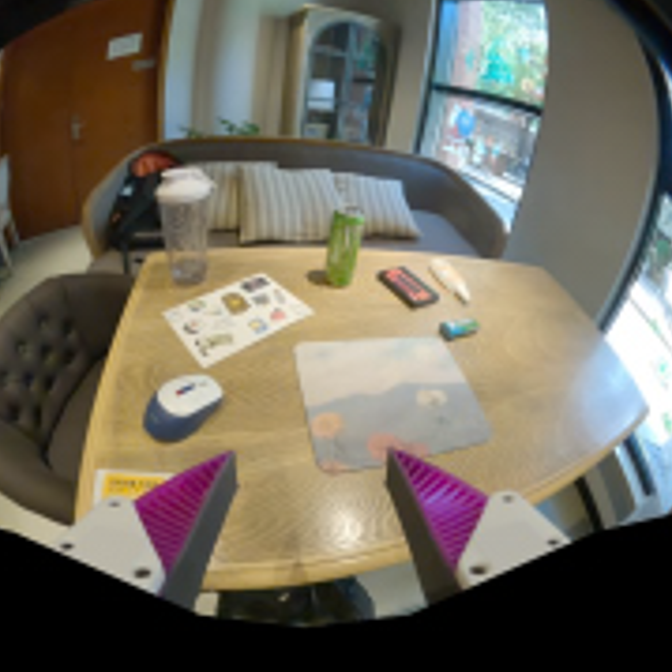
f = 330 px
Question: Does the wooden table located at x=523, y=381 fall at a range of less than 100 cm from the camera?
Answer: Yes.

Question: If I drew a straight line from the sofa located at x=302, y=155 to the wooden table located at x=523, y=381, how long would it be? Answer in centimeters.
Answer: 144.2 cm.

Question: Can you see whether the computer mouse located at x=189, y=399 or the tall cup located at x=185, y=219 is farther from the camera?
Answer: The tall cup.

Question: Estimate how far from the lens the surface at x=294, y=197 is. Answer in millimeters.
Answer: 1289 mm.

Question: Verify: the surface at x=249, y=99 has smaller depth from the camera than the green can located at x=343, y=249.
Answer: No.

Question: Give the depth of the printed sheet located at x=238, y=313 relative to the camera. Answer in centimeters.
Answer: 53.1 cm.

